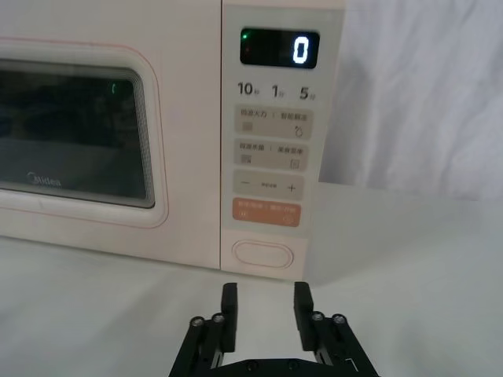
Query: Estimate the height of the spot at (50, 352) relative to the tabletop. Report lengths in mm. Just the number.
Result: 0
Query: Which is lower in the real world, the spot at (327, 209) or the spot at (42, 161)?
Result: spot at (327, 209)
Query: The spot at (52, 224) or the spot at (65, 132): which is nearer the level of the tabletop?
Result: spot at (52, 224)
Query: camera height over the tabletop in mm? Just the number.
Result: 235
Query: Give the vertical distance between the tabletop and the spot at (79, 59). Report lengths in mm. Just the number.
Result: 200
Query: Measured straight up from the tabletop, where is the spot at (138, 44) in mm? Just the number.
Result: 214
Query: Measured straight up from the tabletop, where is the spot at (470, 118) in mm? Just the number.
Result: 111
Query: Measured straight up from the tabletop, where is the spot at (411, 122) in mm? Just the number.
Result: 94
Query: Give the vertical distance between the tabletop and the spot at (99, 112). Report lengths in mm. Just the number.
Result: 159
